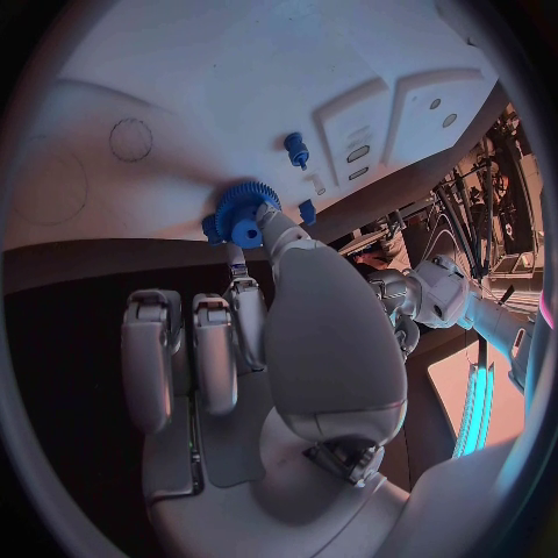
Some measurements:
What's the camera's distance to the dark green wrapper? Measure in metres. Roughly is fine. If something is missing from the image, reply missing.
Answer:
missing
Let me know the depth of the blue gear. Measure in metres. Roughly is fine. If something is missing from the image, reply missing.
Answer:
The blue gear is at a depth of 0.12 m.
